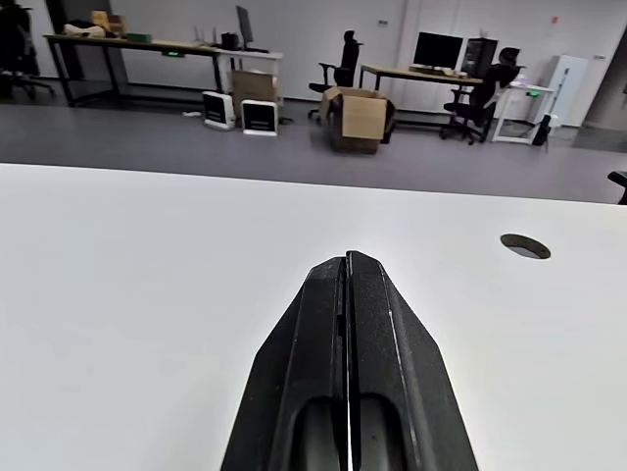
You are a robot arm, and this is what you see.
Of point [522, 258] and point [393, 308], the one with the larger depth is point [522, 258].
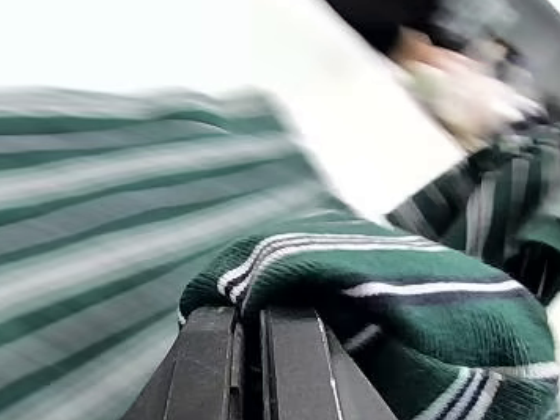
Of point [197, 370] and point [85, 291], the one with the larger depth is point [85, 291].
